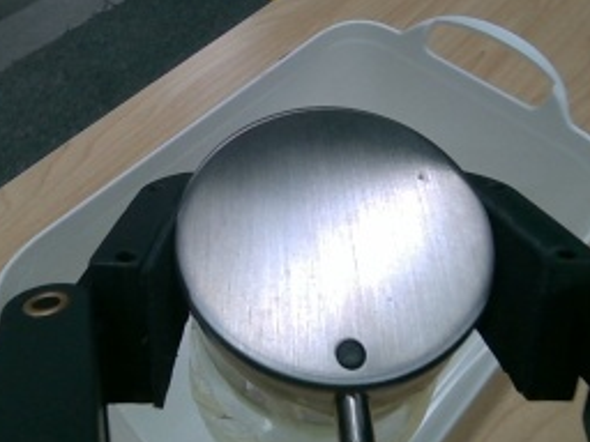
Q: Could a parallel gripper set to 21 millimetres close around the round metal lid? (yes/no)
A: No.
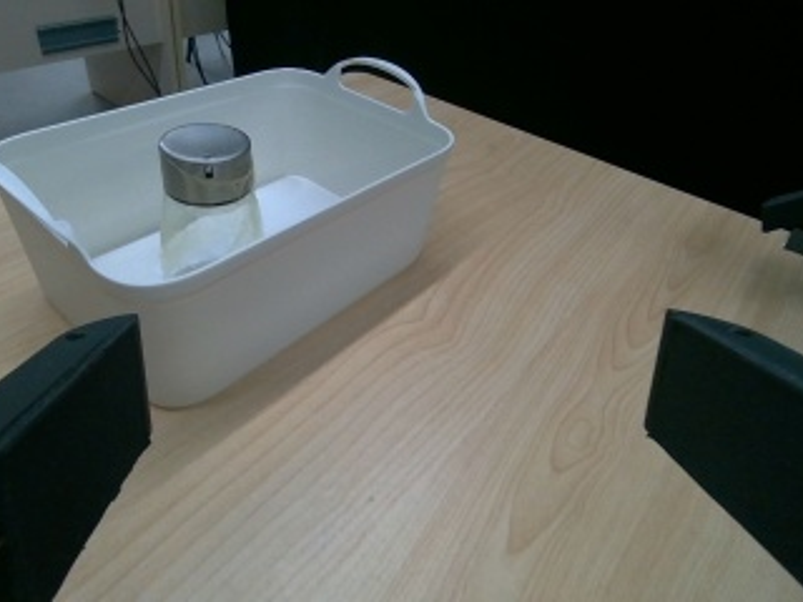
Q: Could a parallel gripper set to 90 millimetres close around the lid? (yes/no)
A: Yes.
